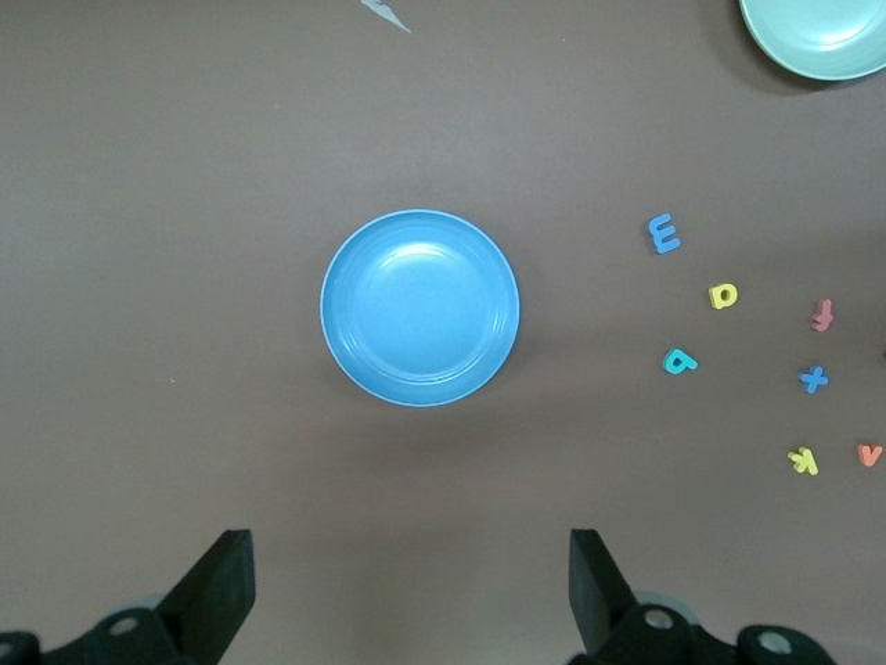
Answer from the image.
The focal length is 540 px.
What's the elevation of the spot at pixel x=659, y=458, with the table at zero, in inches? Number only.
0.0

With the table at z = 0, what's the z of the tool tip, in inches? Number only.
15.9

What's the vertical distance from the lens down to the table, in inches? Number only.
21.9

